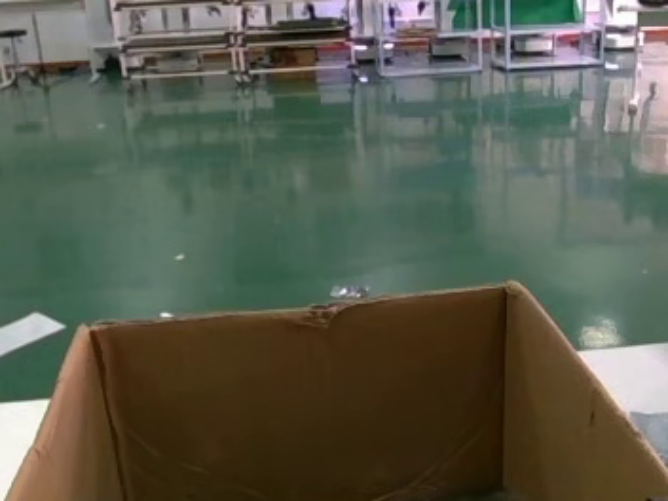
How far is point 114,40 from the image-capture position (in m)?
6.539

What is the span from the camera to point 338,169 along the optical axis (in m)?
4.087

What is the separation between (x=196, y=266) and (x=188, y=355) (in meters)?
2.630

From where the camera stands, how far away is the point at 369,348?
429 mm

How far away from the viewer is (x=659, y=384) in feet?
1.975

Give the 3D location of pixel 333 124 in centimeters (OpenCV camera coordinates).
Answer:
(-0.3, -86.1, 503.9)

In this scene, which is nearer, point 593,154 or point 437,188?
point 437,188

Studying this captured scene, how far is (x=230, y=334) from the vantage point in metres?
0.417

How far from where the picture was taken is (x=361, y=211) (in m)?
3.482

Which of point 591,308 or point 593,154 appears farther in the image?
point 593,154

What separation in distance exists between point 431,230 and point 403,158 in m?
1.064

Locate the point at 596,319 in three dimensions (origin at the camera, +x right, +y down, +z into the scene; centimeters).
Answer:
(87.3, 22.8, 245.8)

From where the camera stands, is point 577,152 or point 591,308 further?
point 577,152

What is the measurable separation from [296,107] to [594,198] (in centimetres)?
264.5

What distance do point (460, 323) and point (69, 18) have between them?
685.3 centimetres

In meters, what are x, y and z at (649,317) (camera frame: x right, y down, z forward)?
(1.049, 0.223, 2.449)

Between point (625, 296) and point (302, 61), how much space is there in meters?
4.622

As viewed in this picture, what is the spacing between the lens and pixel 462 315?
0.427m

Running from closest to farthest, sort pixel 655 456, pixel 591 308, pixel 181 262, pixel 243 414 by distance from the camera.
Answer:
pixel 655 456 → pixel 243 414 → pixel 591 308 → pixel 181 262

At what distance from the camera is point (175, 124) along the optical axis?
522.4 cm

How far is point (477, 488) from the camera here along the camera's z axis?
474 millimetres

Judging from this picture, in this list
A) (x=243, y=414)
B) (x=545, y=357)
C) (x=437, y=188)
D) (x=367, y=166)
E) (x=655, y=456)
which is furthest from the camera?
(x=367, y=166)

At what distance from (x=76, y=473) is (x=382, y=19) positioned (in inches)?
253.26
